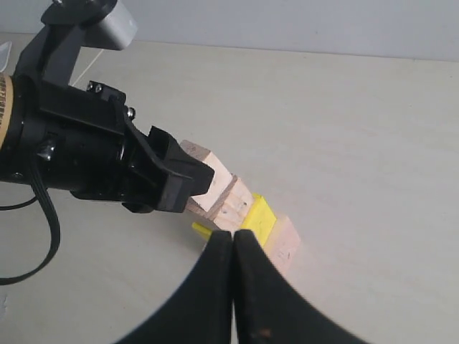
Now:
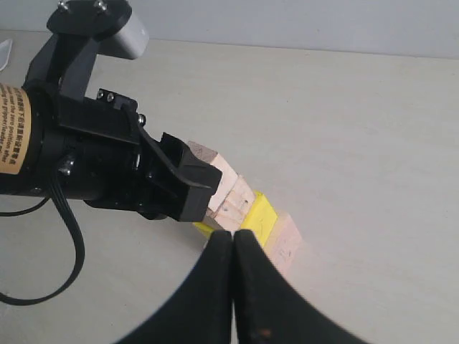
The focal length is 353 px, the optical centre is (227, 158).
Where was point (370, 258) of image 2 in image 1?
[368, 259]
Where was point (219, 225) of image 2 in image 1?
[218, 226]
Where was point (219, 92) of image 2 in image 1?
[218, 94]
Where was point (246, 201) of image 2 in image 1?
[245, 204]
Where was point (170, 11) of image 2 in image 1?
[168, 12]
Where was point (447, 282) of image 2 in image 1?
[445, 283]
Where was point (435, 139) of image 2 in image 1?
[433, 141]
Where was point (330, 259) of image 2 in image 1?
[328, 260]
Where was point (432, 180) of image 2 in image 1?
[430, 181]
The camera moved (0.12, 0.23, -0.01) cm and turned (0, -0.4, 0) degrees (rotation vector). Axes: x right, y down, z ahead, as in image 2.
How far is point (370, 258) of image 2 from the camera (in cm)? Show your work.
In image 1: (368, 259)
Lens distortion: small
Without the rotation = (368, 259) rotated by (0, 0.4, 0) degrees = (371, 259)
Parallax in x = 371 - 370 = 1 px, too small to triangulate
Depth by eye ≈ 42.8 cm
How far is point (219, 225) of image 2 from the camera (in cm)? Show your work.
In image 1: (218, 226)
Lens distortion: small
Without the rotation = (218, 226) rotated by (0, 0.4, 0) degrees = (220, 226)
Parallax in x = 220 - 219 = 1 px, too small to triangulate
Depth by eye ≈ 32.8 cm
